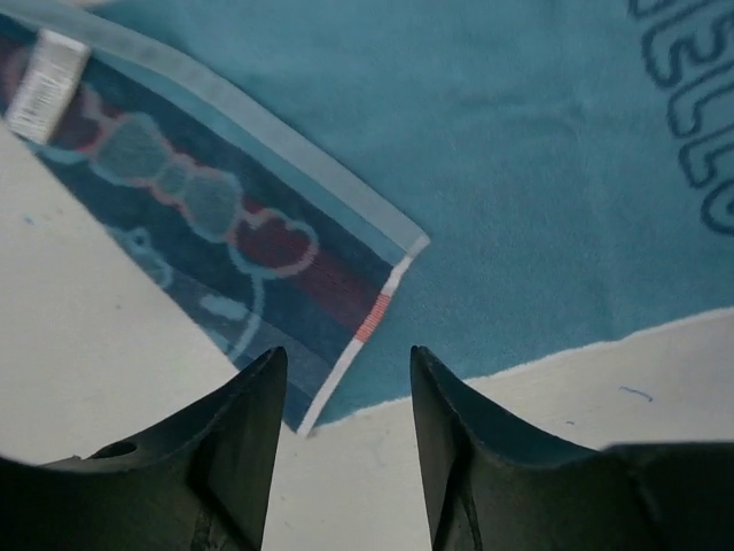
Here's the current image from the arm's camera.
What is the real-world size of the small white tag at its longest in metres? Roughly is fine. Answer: 0.05
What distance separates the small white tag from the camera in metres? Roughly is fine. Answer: 0.22
